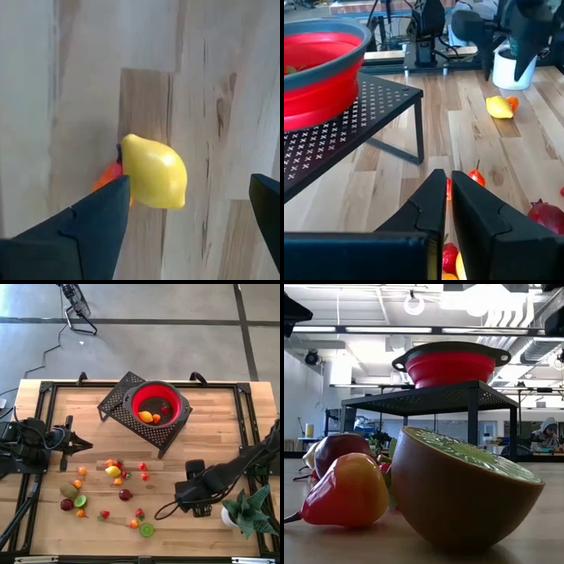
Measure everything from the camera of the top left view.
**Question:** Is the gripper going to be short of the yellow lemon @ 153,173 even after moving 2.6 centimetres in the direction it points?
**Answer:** yes

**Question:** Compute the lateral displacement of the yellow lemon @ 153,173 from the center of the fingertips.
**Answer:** left 2.3 centimetres

